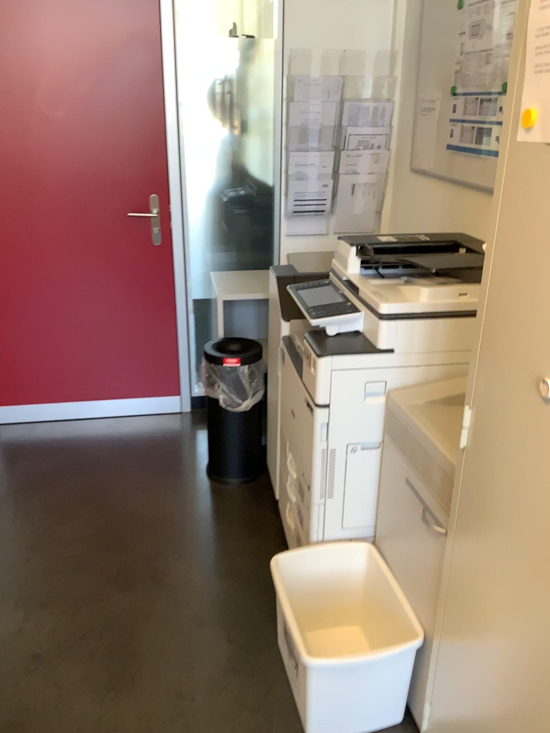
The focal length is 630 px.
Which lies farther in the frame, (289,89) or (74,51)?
(289,89)

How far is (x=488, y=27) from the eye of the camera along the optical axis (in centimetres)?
199

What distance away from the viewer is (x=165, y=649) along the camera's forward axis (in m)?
1.90

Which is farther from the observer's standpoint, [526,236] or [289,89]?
[289,89]

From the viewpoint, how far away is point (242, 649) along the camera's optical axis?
75.1 inches

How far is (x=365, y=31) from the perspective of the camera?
2817 mm

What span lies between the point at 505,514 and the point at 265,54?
8.09 feet

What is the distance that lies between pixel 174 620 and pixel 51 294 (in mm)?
1738

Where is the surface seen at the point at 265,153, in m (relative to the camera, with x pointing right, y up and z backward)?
(-0.05, 1.03, -3.01)

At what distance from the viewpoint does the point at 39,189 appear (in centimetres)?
286

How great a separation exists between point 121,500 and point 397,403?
1.44m

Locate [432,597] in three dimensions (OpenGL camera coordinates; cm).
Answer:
(39, -56, -153)

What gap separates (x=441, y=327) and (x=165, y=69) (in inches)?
72.3

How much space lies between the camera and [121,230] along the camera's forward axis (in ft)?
9.79

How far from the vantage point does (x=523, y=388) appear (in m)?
0.99

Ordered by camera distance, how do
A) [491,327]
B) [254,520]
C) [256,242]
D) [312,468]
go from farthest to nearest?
[256,242] > [254,520] > [312,468] > [491,327]

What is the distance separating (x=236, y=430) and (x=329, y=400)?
977 millimetres

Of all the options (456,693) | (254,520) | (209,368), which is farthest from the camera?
(209,368)

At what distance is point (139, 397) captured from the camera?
132 inches

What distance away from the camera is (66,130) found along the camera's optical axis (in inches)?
109

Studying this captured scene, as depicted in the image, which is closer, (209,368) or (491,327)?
(491,327)

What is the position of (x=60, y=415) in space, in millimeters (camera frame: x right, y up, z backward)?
(-1126, -255, -3279)

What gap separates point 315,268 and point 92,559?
133 centimetres
